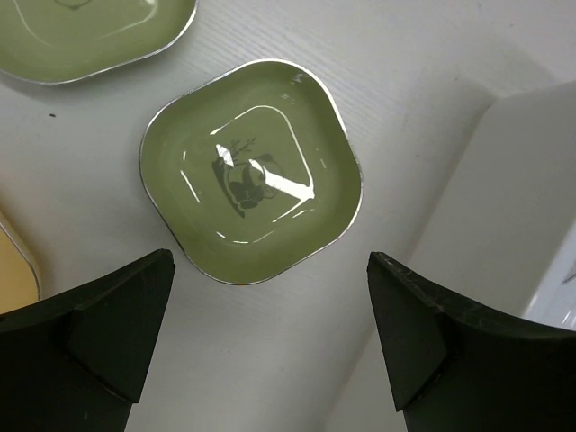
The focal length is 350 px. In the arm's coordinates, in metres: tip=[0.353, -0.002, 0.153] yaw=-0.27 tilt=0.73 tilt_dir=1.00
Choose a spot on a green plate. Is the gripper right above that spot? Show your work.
Green plate: pixel (250, 175)
Where the gripper would land: (230, 207)
Offset right in the picture ≈ 0.016 m
Offset up in the picture ≈ 0.025 m
Picture right, in the arm's axes = (cos(yaw), sin(yaw)) = (cos(-0.27), sin(-0.27)) = (0.964, -0.267)
Picture up, in the arm's axes = (-sin(yaw), cos(yaw)) = (0.267, 0.964)
Move = offset right · picture right + offset up · picture up = 0.016 · (0.964, -0.267) + 0.025 · (0.267, 0.964) = (0.022, 0.020) m
Goal = tip + move = (0.353, -0.002) + (0.022, 0.020) = (0.375, 0.018) m
Distance to move = √(0.022² + 0.020²) = 0.030 m
Lined up (within 0.02 m)? 0.030 ≥ 0.02, so no
